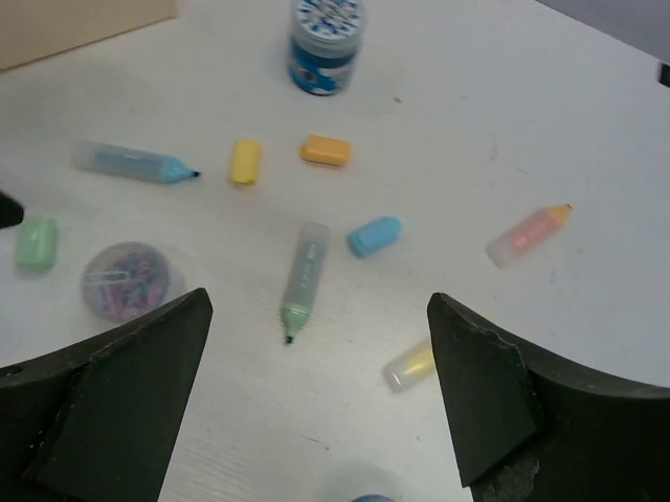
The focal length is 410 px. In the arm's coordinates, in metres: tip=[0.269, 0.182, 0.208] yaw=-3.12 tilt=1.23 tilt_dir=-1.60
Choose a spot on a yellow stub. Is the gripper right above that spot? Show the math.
Yellow stub: pixel (325, 151)
Going straight down, the gripper lands at: (297, 355)
Offset right in the image ≈ 0.018 m
Offset up in the image ≈ 0.177 m
Image right, in the arm's axes = (cos(yaw), sin(yaw)) = (cos(-3.12), sin(-3.12)) = (-1.000, -0.022)
Image up, in the arm's axes = (-sin(yaw), cos(yaw)) = (0.022, -1.000)
Move = offset right × image right + offset up × image up = 0.018 × (-1.000, -0.022) + 0.177 × (0.022, -1.000) = (-0.014, -0.177) m
Goal = tip + move = (0.269, 0.182) + (-0.014, -0.177) = (0.255, 0.005) m
Distance to move = √((-0.014)² + (-0.177)²) = 0.178 m
Lined up (within 0.02 m)? 0.178 ≥ 0.02, so no
